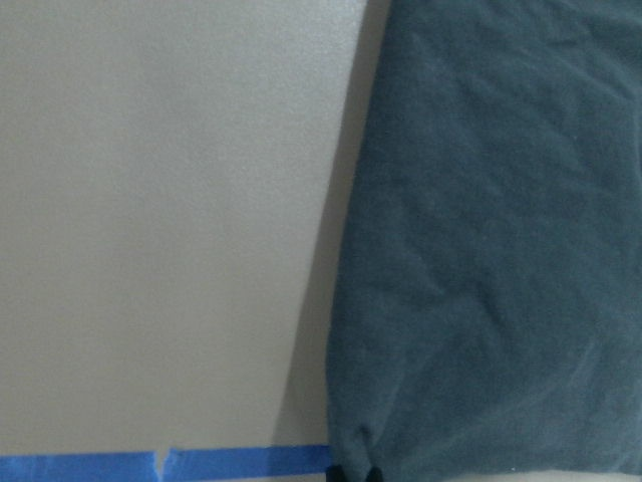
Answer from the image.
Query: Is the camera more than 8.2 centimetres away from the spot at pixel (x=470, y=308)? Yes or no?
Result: Yes.
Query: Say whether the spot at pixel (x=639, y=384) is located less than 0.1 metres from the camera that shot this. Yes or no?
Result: No.
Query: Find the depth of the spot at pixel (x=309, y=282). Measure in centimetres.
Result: 15.2 centimetres.
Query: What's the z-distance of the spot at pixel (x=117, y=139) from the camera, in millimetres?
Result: 126 millimetres.
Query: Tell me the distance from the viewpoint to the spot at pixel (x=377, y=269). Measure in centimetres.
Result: 15.8 centimetres.
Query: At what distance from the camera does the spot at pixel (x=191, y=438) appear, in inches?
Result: 5.6 inches.
